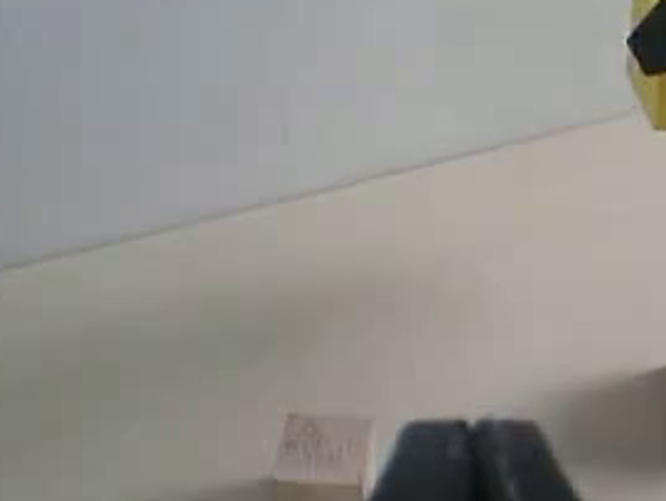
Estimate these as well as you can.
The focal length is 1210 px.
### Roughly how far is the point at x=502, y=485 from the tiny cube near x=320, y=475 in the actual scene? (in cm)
Approximately 42.0 cm.

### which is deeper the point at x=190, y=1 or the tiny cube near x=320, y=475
The point at x=190, y=1 sits farther back.

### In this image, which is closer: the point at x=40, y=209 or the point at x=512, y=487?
Looks like the point at x=512, y=487.

